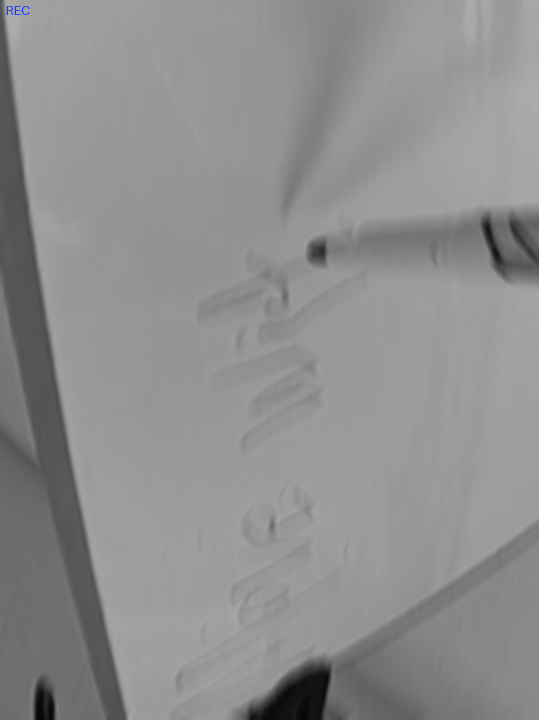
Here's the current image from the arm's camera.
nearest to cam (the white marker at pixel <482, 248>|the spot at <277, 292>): The white marker at pixel <482, 248>
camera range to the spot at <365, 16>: 130mm
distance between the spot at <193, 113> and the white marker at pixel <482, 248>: 53mm
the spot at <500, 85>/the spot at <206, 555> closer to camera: The spot at <500, 85>
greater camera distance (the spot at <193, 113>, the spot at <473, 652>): The spot at <473, 652>
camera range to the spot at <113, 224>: 126mm
